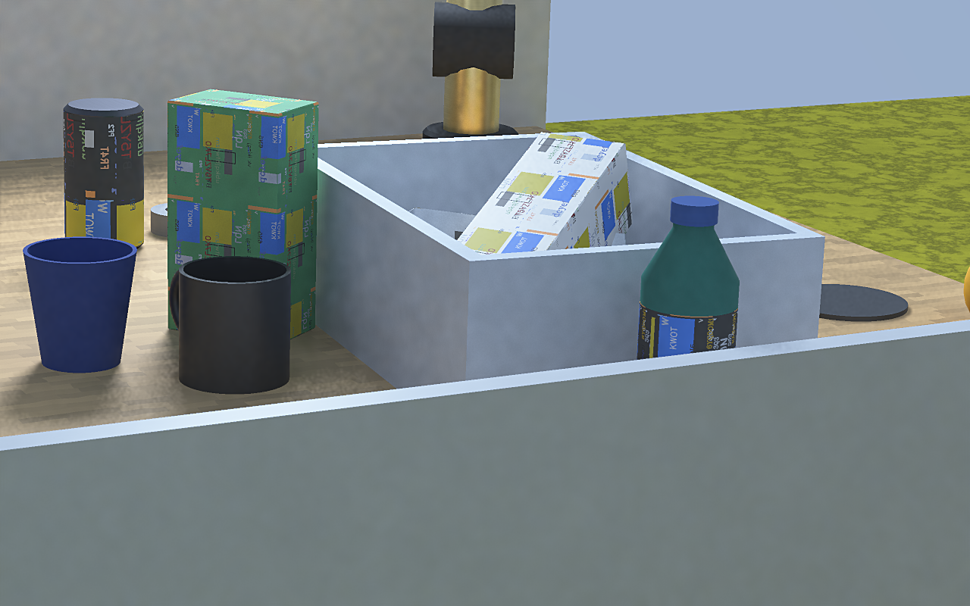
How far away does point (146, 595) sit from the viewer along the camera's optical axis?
1.200 metres

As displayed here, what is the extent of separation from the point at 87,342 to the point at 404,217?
0.237m

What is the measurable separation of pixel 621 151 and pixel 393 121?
79.5cm

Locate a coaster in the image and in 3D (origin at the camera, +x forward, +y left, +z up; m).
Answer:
[859,304], at (1.872, -0.298, -0.001)

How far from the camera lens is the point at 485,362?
150.7cm

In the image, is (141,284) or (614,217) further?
(141,284)

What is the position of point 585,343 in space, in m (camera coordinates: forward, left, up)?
(1.533, -0.065, -0.026)

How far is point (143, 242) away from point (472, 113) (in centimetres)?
46.7

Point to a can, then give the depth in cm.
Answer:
(104, 170), 193.6 cm

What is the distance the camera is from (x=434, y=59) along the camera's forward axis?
231.6 cm

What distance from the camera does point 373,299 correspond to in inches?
65.01

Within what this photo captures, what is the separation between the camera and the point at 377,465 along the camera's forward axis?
124.5cm

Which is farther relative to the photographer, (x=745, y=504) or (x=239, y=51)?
(x=239, y=51)

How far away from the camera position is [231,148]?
1.689 m

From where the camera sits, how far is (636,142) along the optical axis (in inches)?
271.00

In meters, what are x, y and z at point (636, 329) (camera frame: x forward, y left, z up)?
(1.545, -0.100, -0.017)

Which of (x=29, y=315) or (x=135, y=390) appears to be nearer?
(x=135, y=390)

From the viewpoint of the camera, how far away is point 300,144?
1.702 metres

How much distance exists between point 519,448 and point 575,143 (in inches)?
19.93
